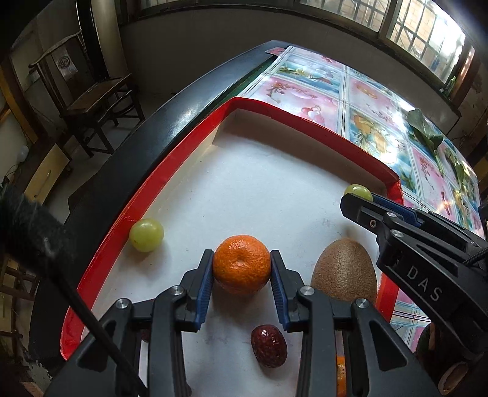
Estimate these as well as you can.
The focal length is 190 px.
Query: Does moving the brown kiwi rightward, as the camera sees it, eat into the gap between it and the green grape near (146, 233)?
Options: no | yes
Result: no
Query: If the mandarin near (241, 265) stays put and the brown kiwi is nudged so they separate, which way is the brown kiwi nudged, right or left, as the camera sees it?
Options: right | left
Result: right
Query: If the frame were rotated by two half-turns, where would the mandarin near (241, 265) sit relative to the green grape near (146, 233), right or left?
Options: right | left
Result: right
